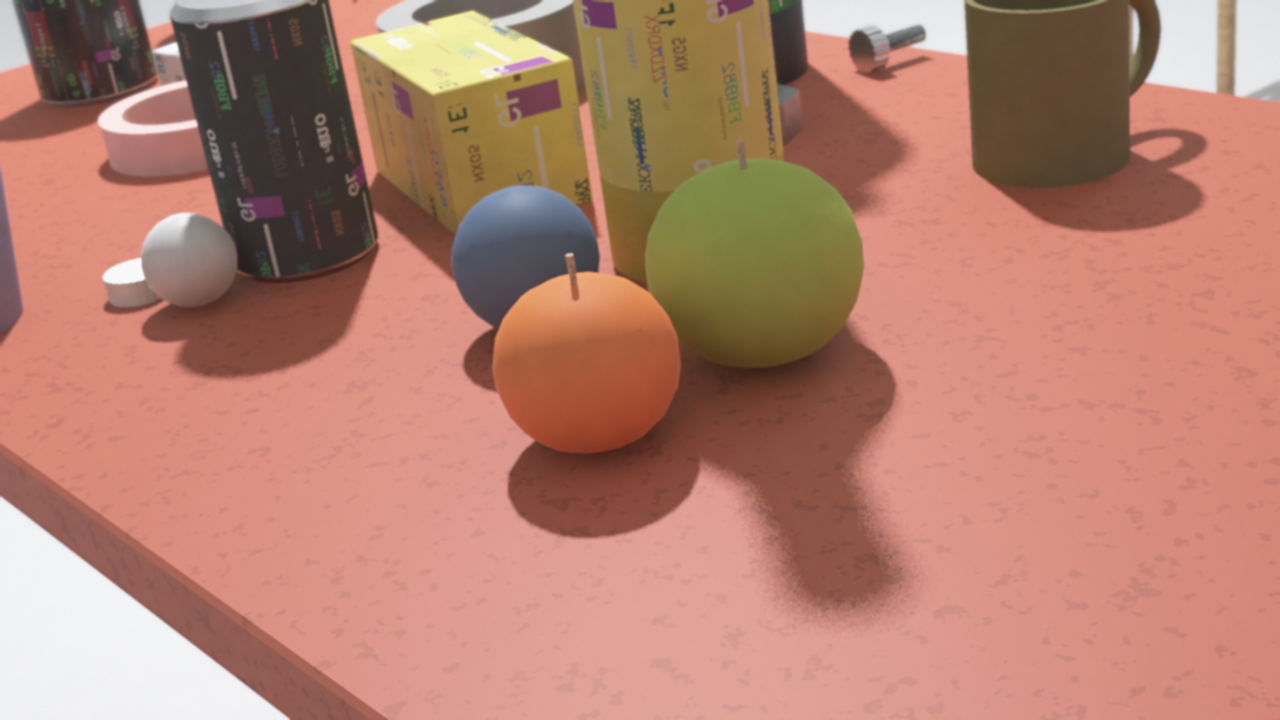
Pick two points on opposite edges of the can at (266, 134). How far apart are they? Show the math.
Real size ~ 6.4 cm
Edge pixels: (203, 148), (353, 116)
Apparent size = sqrt((353 - 203)**2 + (148 - 116)**2) = 153 px
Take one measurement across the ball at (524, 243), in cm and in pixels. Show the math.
Real size ~ 5.4 cm
Edge pixels: (455, 283), (581, 212)
Apparent size = sqrt((581 - 455)**2 + (283 - 212)**2) = 145 px
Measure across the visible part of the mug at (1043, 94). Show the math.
Real size ~ 6.9 cm
Edge pixels: (968, 94), (1133, 94)
Apparent size = 1133 - 968 = 165 px
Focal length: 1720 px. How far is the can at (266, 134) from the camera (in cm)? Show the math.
Distance = focal length * real size / apparent size = 1720 * 6.4 / 153 = 71.9 cm
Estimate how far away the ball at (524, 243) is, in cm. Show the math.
Distance = focal length * real size / apparent size = 1720 * 5.4 / 145 = 64.1 cm
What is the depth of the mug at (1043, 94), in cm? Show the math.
Distance = focal length * real size / apparent size = 1720 * 6.9 / 165 = 71.9 cm
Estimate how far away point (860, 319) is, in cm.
63.9
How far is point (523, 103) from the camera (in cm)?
75.9
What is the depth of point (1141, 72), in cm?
77.4
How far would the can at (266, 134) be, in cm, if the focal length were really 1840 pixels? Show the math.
Distance = focal length * real size / apparent size = 1840 * 6.4 / 153 = 77.0 cm
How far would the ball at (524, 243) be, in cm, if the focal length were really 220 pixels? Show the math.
Distance = focal length * real size / apparent size = 220 * 5.4 / 145 = 8.2 cm
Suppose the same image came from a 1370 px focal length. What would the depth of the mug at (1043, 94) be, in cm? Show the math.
Distance = focal length * real size / apparent size = 1370 * 6.9 / 165 = 57.3 cm
